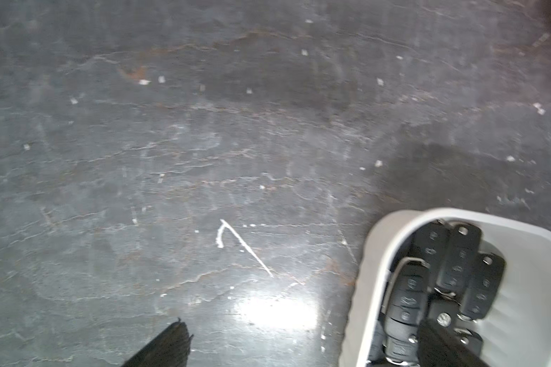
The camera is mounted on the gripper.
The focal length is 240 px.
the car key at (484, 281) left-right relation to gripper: Right
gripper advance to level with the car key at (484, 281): 110 millimetres
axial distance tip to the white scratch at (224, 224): 125 millimetres
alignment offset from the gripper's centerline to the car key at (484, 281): Right 175 millimetres, down 79 millimetres
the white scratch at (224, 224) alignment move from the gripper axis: Left 72 millimetres, down 28 millimetres
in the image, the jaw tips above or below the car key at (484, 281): Below
